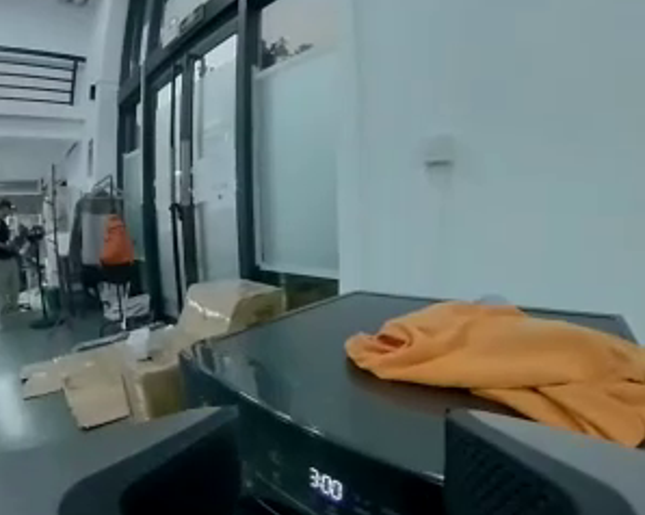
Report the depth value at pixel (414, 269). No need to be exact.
Around 1.0 m.

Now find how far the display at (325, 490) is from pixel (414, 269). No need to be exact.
Close to 0.8 m.

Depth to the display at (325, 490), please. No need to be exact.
0.3 m or so.

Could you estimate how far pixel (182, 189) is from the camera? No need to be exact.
About 2.5 m from the camera.

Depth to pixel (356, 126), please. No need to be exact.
Looks like 1.1 m.

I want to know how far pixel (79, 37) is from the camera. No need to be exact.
I'd say 3.2 m.

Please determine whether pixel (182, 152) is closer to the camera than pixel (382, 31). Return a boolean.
False

